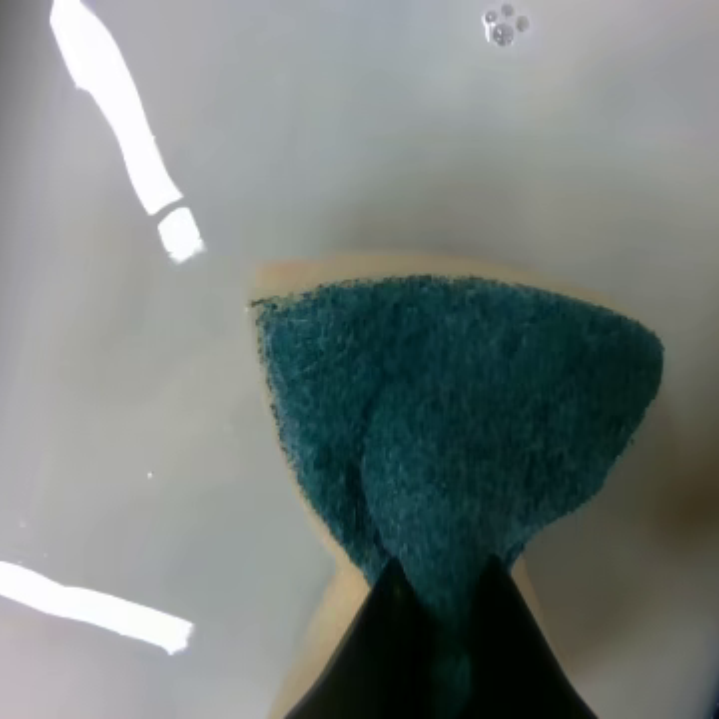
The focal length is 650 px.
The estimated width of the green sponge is five centimetres.
